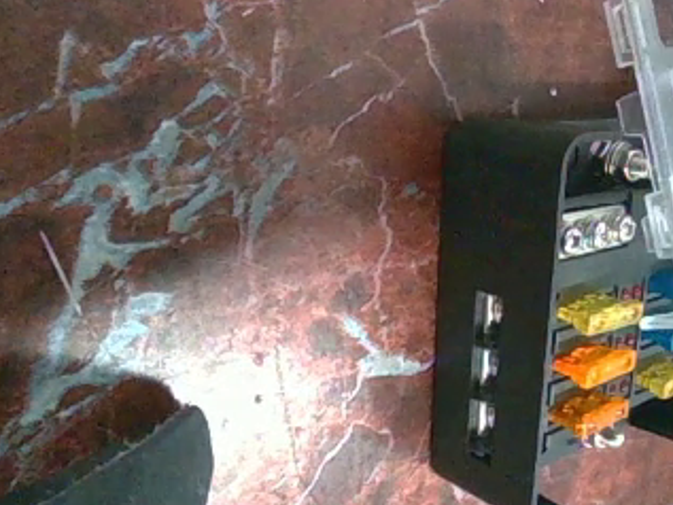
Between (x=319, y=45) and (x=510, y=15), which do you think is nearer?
(x=319, y=45)

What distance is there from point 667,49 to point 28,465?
13.9cm

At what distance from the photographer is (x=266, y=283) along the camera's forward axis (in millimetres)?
157

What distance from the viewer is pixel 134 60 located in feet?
0.442

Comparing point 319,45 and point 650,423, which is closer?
point 319,45

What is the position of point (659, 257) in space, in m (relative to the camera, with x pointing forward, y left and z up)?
(0.193, -0.078, -0.001)

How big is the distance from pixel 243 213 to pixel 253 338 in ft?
0.078

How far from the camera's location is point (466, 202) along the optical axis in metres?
0.174

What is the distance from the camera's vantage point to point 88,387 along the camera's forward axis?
140 mm

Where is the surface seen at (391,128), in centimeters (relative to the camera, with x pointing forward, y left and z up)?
(16.8, -1.1, 2.5)

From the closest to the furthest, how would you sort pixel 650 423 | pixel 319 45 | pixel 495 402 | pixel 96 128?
pixel 96 128, pixel 319 45, pixel 495 402, pixel 650 423

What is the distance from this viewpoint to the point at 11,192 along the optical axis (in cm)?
12.8

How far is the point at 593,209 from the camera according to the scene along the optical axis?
6.78 inches

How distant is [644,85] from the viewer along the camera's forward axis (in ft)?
0.517

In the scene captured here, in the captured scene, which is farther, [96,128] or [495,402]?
[495,402]

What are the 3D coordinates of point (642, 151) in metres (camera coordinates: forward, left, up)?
(0.178, -0.067, 0.022)

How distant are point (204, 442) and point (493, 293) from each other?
65 millimetres

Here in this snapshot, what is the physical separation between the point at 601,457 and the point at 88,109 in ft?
0.607

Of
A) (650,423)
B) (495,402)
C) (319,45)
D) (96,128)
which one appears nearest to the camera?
(96,128)

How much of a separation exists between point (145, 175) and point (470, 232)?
2.68 inches

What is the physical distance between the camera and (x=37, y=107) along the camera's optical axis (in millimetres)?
128

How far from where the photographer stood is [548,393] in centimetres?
17.9
